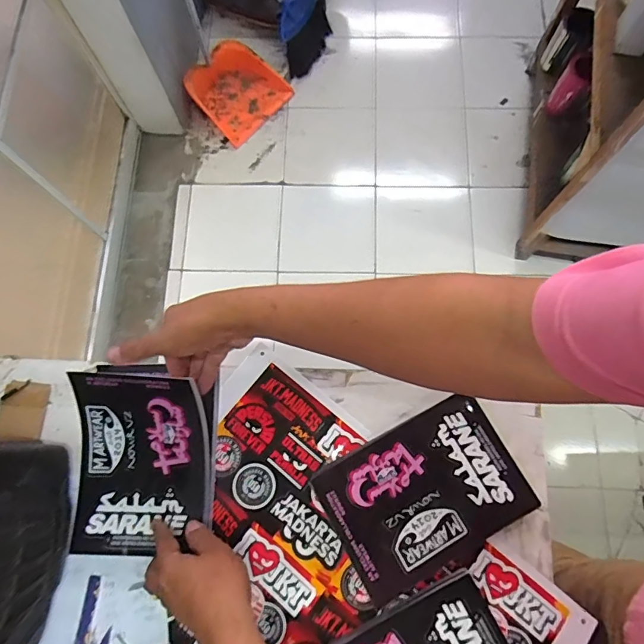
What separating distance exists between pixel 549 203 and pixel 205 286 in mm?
1009

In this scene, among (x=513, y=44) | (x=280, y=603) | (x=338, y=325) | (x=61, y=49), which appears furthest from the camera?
(x=513, y=44)

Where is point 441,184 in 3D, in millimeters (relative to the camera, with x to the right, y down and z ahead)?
(415, -479, 1557)

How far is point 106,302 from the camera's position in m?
1.347

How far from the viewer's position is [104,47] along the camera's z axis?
122.4cm

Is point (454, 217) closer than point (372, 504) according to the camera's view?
No

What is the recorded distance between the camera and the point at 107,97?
4.501 feet

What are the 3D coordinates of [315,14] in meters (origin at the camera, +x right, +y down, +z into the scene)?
(-0.022, -1.108, 1.612)

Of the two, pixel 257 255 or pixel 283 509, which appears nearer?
pixel 283 509

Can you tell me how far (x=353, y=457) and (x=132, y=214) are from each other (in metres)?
1.288

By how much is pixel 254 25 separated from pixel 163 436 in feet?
5.581

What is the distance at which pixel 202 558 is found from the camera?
15.90 inches

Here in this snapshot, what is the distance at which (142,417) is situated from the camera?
0.502 meters

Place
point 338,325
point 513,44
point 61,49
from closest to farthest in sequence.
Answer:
point 338,325, point 61,49, point 513,44

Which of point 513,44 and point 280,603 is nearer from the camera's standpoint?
point 280,603

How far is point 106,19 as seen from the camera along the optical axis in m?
1.142

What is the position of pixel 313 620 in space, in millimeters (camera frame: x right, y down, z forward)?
(-9, 324, 486)

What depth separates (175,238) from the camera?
144.7 centimetres

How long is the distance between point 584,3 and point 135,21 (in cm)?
128.4

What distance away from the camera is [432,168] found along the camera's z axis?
155.6 cm

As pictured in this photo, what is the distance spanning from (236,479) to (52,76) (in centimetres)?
121.6

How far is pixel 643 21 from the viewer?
94.1 centimetres

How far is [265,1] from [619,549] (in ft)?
7.514
